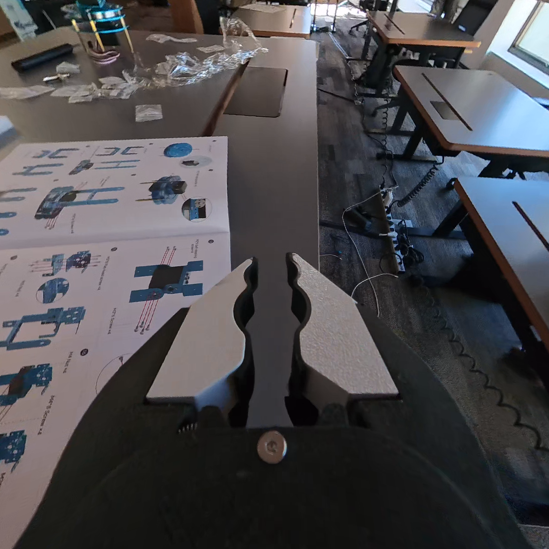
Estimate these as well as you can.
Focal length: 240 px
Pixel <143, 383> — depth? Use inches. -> 2.6 inches
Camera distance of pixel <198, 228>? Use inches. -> 9.6 inches
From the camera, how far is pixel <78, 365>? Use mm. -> 167 millimeters
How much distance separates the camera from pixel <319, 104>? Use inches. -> 121.0 inches
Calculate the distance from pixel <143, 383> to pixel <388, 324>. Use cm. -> 144.3 centimeters
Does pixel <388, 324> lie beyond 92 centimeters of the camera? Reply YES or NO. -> YES
